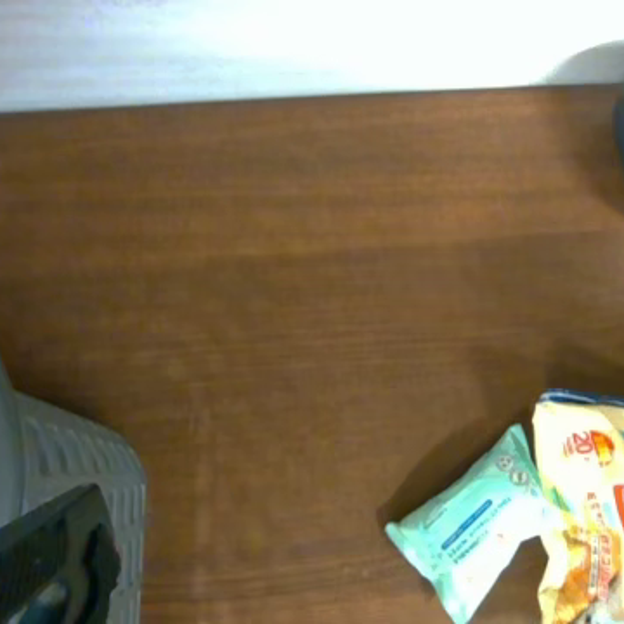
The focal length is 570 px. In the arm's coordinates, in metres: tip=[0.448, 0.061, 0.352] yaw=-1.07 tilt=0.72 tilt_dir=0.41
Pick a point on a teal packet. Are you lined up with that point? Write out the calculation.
Teal packet: pixel (456, 538)
Going straight down, the gripper lands at: (356, 474)
Offset right in the picture ≈ 0.074 m
Offset up in the picture ≈ -0.045 m
Picture right, in the arm's axes = (cos(yaw), sin(yaw)) = (cos(-1.07), sin(-1.07)) = (0.480, -0.877)
Picture up, in the arm's axes = (-sin(yaw), cos(yaw)) = (0.877, 0.480)
Move = offset right × picture right + offset up × picture up = 0.074 × (0.480, -0.877) + (-0.045) × (0.877, 0.480) = (-0.004, -0.086) m
Target = tip + move = (0.448, 0.061) + (-0.004, -0.086) = (0.444, -0.025) m
Length of the move = √((-0.004)² + (-0.086)²) = 0.086 m
Lined up (within 0.02 m)? 0.086 ≥ 0.02, so no
